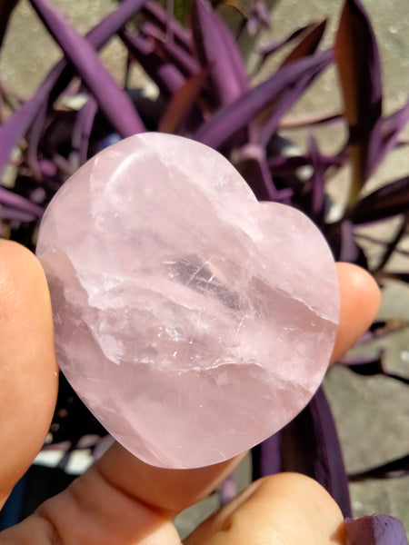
(1) How far does the camera sit from the purple leaf at column 257, row 100? Use a full sentence.
Solution: Seen from the camera, the purple leaf at column 257, row 100 lies at a depth of 35.0 centimeters.
